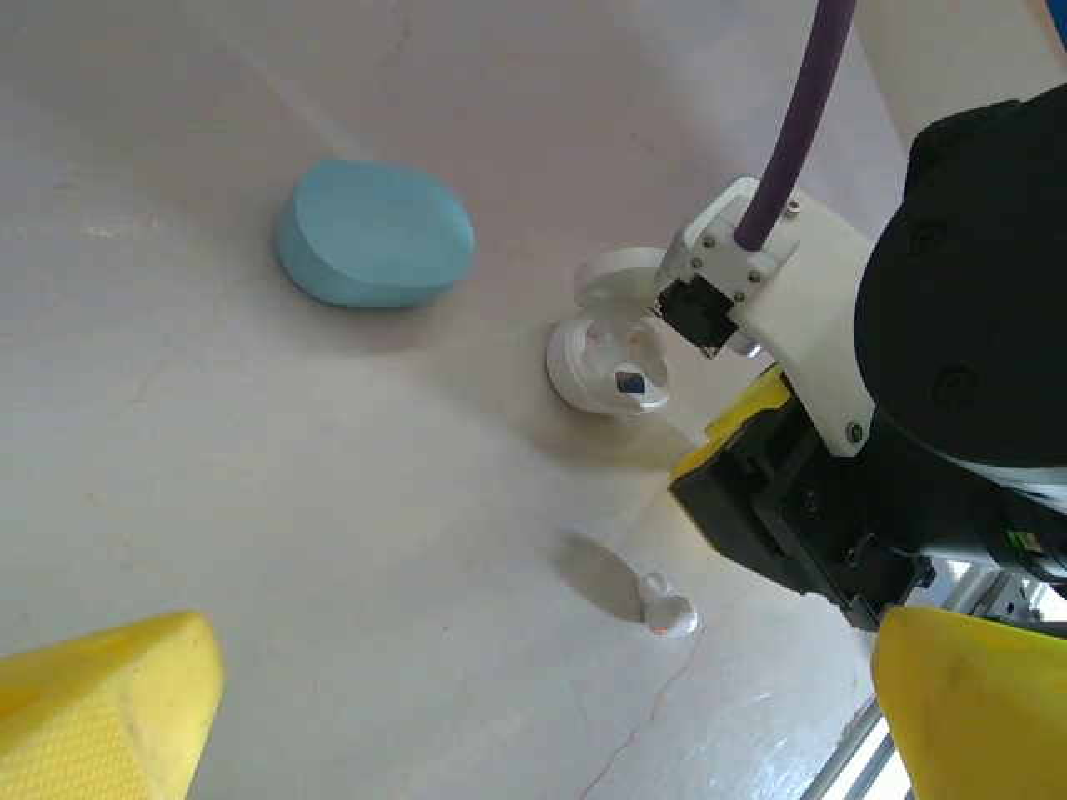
Q1. Hey, can you tell me if the blue case at [374, 234] is wider than 10 cm?
A1. No.

Q2. As the image shows it, is the white case at [587, 354] left or right of the blue case at [374, 234]?
A2. right

